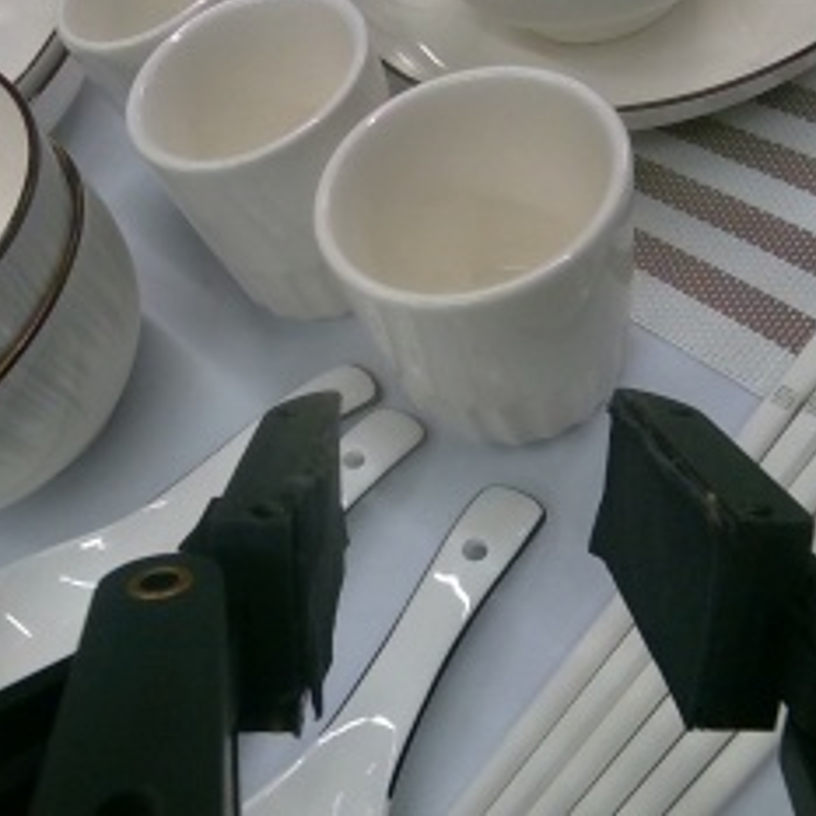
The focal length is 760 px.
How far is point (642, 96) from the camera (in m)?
0.232
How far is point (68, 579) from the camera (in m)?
0.197
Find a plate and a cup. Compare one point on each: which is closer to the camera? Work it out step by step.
Plate: at (758, 26), depth ≈ 23.7 cm
Cup: at (474, 190), depth ≈ 18.4 cm
Comparison: 18.4 < 23.7
Answer: cup
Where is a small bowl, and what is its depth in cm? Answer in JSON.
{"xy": [26, 422], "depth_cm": 17.6}
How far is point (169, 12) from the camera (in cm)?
24.7
